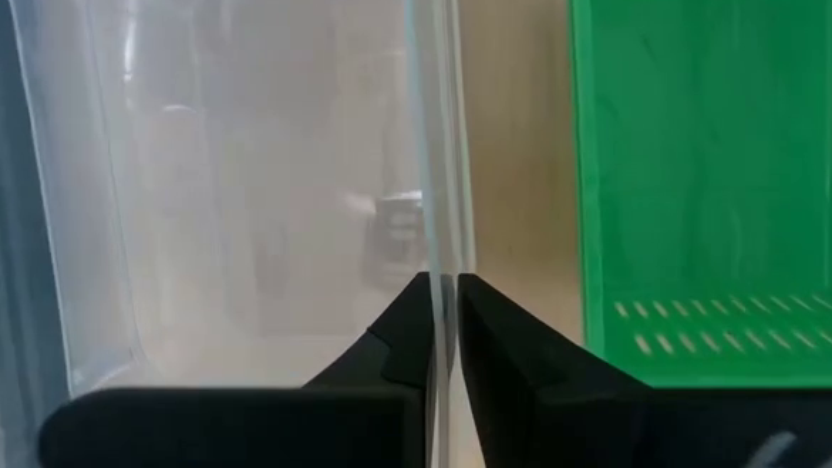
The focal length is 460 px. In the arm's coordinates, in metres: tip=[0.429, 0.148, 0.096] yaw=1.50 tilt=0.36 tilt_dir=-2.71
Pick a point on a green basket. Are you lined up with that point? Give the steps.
Green basket: pixel (718, 39)
Going straight down, the gripper lands at: (469, 255)
Error right in the image ≈ 0.093 m
Error up in the image ≈ 0.084 m
Image right, in the arm's axes = (cos(yaw), sin(yaw)) = (cos(1.50), sin(1.50)) = (0.071, 0.997)
Image up, in the arm's axes = (-sin(yaw), cos(yaw)) = (-0.997, 0.071)
Move = error right * image right + error up * image up = 0.093 * (0.071, 0.997) + 0.084 * (-0.997, 0.071) = (-0.077, 0.099) m
Target = tip + move = (0.429, 0.148) + (-0.077, 0.099) = (0.352, 0.247) m
Distance to move = sqrt((-0.077)^2 + 0.099^2) = 0.125 m
Lined up (within 0.02 m)? 0.125 >= 0.02, so no
